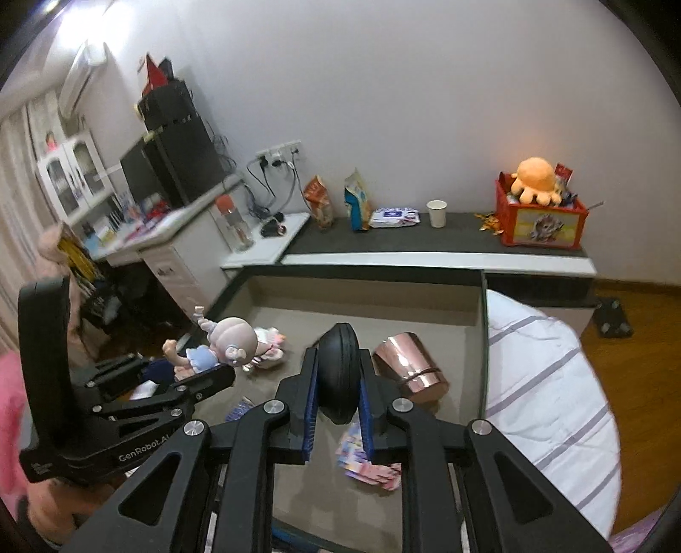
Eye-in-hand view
Please verify whether the lens is less than 70 centimeters from pixel x=395, y=252. no
Please verify whether the lens is less than 20 centimeters from the black wheel near x=339, y=374. yes
Please verify whether the lens is less than 10 centimeters from pixel x=245, y=440. yes
Please verify whether the lens is less than 2.6 centimeters from pixel x=386, y=460. no
Please verify whether the lens is less than 20 centimeters from the copper cup near x=410, y=370. yes
